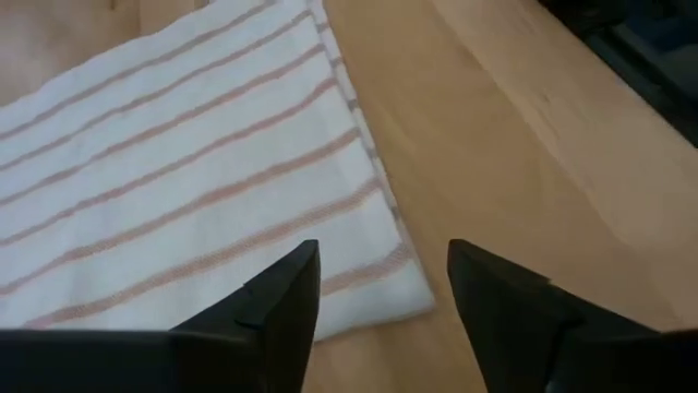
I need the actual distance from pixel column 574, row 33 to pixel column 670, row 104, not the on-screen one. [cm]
5.4
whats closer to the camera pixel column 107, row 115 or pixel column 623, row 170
pixel column 623, row 170
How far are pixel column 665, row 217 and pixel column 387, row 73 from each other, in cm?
13.4
